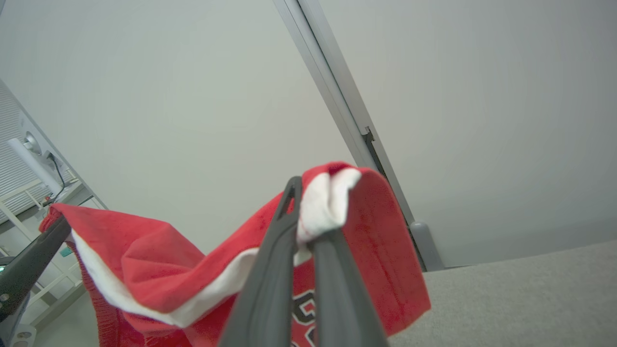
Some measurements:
In this photo, of the spot at pixel (x=251, y=191) and the spot at pixel (x=547, y=203), the more distant one is the spot at pixel (x=251, y=191).
The real-world distance between the spot at pixel (x=273, y=38) and the spot at pixel (x=449, y=230) is approximately 0.556 m.
The spot at pixel (x=295, y=120) is at a depth of 0.507 m.
Out of the spot at pixel (x=449, y=230) and the spot at pixel (x=380, y=91), the one further from the camera is the spot at pixel (x=449, y=230).
In this image, the depth of the spot at pixel (x=273, y=38) is roughly 0.445 m.
